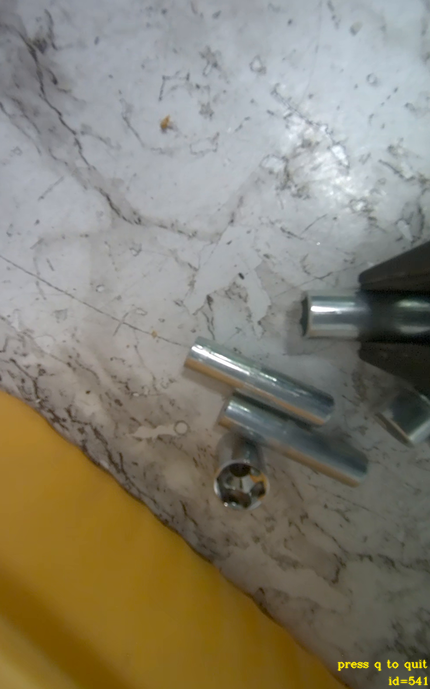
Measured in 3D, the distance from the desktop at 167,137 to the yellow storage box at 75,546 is 11.9 cm.
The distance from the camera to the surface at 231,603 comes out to 9.9 cm.
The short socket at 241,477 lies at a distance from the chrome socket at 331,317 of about 5.4 cm.
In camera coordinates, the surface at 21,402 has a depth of 10.0 cm.
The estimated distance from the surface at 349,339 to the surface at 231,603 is 8.9 cm.
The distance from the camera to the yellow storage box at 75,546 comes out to 7.4 cm.
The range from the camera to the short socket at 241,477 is 9.2 cm.
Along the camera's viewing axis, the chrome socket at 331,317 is 8.7 cm out.
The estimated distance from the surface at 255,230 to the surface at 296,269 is 1.8 cm.
